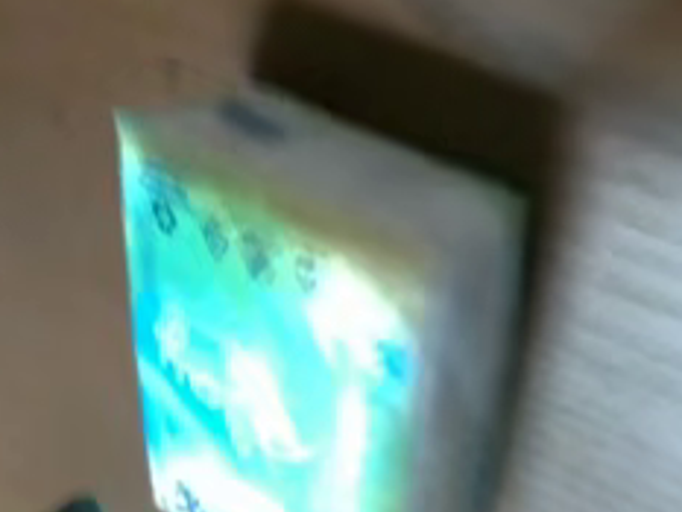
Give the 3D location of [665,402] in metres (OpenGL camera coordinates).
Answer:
(0.043, -0.019, -0.123)

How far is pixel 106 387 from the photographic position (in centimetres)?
22.2

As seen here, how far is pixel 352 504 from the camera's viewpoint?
0.123 metres

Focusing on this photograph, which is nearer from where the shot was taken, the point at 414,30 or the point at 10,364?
the point at 414,30

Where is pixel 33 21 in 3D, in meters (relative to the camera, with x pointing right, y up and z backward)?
(-0.056, 0.043, -0.177)

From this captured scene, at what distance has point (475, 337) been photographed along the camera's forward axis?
0.401 ft

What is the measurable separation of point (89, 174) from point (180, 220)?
7.2 cm

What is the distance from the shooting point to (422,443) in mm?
119

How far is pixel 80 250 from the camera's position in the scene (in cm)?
20.2

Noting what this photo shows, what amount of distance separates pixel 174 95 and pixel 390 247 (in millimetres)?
68

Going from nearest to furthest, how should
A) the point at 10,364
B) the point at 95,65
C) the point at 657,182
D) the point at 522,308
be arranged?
the point at 657,182 < the point at 522,308 < the point at 95,65 < the point at 10,364

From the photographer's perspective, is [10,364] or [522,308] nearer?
[522,308]

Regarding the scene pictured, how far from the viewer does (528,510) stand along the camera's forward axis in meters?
0.150

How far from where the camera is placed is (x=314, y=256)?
11.0cm

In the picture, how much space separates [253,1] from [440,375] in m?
0.062

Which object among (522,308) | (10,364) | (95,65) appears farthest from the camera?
(10,364)

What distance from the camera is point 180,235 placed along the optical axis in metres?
0.123

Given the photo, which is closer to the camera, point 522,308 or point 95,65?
point 522,308

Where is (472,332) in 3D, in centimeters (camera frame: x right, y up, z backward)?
(1.7, -1.0, -12.0)

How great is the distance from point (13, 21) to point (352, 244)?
0.105m

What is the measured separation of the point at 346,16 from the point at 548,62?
0.102 ft

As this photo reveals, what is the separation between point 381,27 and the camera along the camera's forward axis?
126 millimetres

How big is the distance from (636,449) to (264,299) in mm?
56
